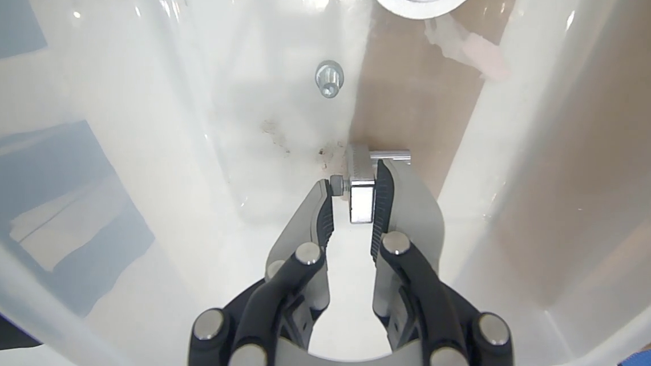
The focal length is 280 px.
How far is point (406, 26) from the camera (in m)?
0.12
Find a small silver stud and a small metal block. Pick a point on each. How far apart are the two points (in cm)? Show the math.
Small silver stud: at (328, 77), depth ≈ 12.5 cm
Small metal block: at (362, 204), depth ≈ 12.5 cm
Gap in the image plane ≈ 6.0 cm
Depth gap = 12.5 − 12.5 = 0.0 cm
Total distance = √(gap in the image plane² + depth gap²) = √(6.0² + 0.0²) = 6.0 cm
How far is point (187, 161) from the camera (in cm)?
14.4
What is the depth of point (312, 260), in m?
0.09
